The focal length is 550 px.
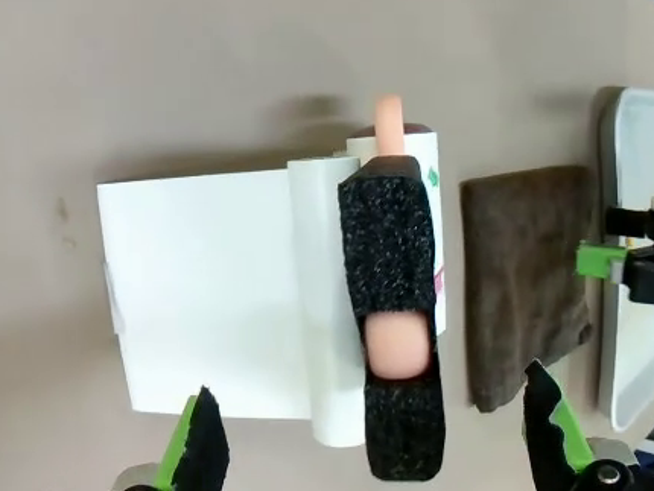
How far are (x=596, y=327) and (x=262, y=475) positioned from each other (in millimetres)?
377

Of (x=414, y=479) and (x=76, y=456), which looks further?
(x=76, y=456)

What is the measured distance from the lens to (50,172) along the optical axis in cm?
20.7

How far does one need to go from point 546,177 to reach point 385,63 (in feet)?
0.57

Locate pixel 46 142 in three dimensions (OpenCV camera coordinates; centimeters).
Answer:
(-11.5, -4.1, 20.4)

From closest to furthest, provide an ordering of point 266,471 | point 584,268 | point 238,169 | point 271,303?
point 271,303, point 238,169, point 266,471, point 584,268

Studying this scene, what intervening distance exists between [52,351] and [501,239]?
0.946 feet

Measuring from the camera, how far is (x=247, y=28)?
0.25m

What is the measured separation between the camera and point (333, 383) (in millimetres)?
197

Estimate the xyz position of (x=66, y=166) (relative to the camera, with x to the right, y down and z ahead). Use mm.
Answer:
(-108, -32, 210)

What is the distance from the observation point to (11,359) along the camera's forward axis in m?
0.20

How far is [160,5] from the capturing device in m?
0.23

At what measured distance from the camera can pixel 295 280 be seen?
0.21 metres

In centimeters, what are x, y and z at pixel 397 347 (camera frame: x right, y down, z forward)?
(1.7, 2.4, 12.9)

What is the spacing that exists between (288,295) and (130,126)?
0.10 m

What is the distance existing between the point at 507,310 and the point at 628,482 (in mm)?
303

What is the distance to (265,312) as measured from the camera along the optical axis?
0.693 ft

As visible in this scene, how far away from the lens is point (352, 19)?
290 millimetres

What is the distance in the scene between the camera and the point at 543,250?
0.41 metres

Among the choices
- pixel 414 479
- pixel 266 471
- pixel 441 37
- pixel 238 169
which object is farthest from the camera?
pixel 441 37

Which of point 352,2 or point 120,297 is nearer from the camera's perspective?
point 120,297

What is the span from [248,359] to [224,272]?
0.119 ft

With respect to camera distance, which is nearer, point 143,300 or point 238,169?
point 143,300
